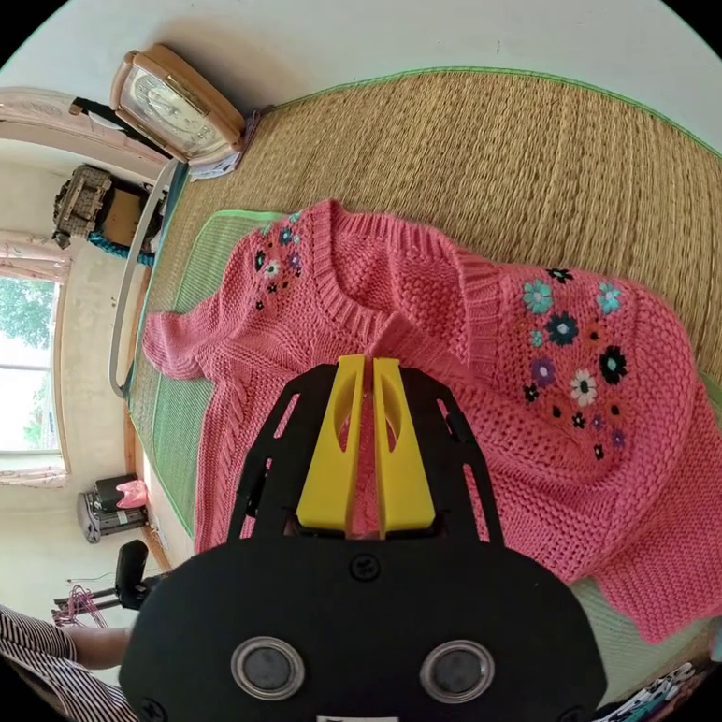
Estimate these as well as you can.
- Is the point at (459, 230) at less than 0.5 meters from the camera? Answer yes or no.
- yes
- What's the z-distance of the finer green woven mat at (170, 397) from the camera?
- about 0.533 meters
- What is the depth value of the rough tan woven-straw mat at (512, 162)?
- about 0.185 meters
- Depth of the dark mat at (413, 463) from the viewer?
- The camera can't see the dark mat from here.
